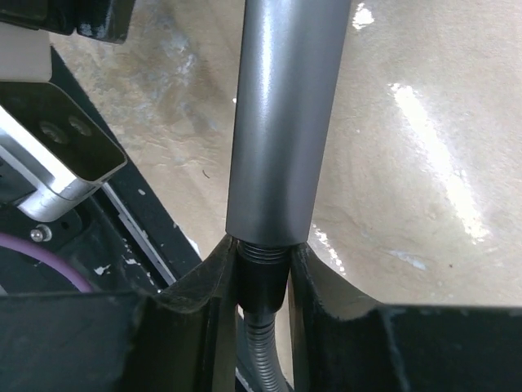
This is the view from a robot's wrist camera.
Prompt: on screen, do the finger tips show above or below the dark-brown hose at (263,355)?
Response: Above.

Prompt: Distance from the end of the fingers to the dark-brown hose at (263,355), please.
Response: Approximately 4.9 centimetres.

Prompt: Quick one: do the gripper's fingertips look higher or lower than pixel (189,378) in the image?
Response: Higher.

